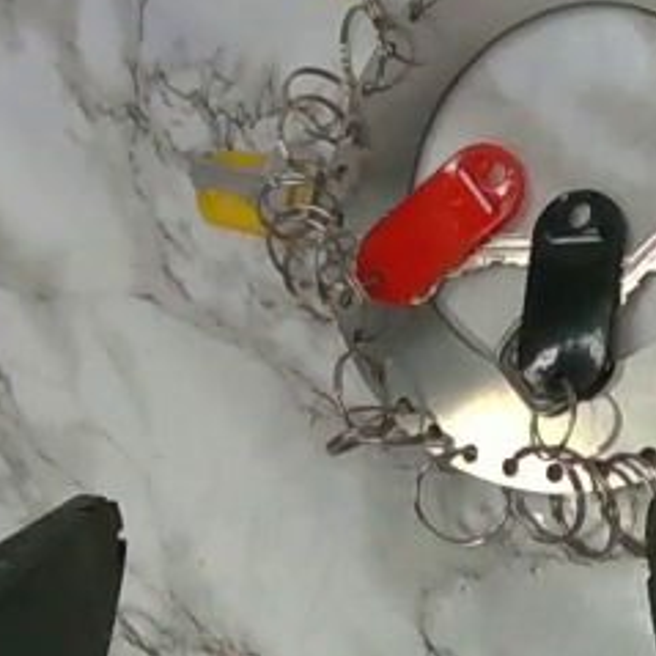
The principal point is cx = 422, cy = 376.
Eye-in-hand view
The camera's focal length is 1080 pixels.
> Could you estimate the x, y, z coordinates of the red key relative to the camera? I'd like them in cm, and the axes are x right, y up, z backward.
(1.2, 4.4, -25.8)
